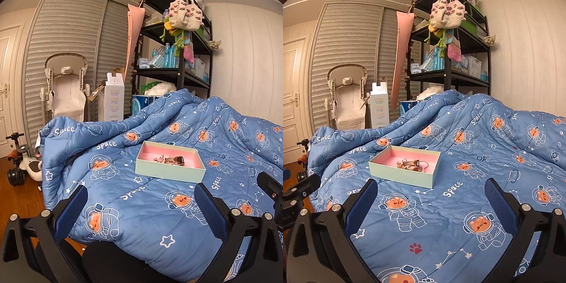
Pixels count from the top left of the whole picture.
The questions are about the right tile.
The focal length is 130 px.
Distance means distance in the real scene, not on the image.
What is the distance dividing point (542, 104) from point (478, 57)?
3.008 feet

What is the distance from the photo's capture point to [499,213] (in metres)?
0.07

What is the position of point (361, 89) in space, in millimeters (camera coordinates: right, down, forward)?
(-720, -583, 1326)

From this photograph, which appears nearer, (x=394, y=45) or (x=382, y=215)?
(x=382, y=215)

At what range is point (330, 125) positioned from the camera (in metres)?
1.18

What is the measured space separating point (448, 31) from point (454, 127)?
0.69 m

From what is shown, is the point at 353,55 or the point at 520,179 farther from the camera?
the point at 353,55

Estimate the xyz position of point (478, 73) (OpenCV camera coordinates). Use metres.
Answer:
(0.533, -0.690, 1.144)

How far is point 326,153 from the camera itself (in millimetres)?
399

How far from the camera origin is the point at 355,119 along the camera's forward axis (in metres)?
1.25

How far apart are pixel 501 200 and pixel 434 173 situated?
0.907 ft

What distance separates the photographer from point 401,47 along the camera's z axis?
2.920ft

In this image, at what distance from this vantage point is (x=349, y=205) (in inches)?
2.70

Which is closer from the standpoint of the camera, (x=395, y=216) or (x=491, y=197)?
(x=491, y=197)

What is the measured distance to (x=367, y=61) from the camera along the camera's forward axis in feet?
4.45

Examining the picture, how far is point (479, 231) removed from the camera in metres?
0.21

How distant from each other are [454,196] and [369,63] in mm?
1740
